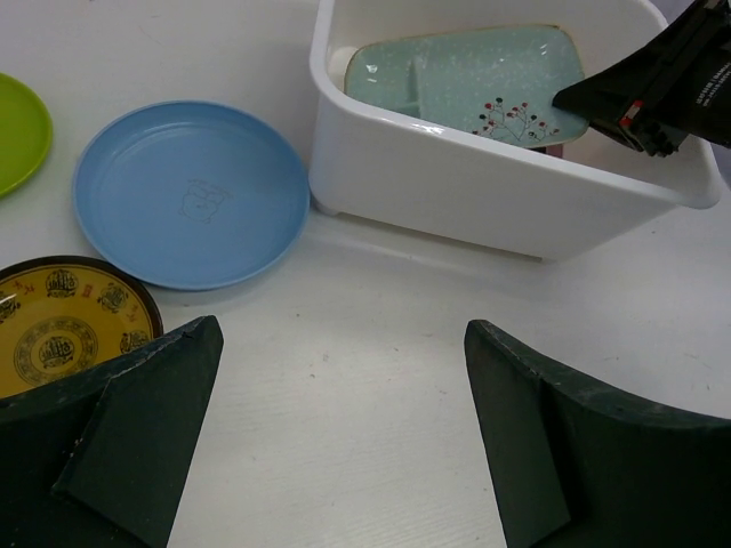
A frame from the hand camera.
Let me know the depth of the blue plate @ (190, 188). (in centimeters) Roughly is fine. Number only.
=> 42
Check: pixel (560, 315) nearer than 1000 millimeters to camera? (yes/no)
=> yes
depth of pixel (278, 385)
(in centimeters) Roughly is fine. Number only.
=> 37
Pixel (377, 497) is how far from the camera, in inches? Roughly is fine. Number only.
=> 14
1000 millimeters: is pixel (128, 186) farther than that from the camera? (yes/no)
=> no
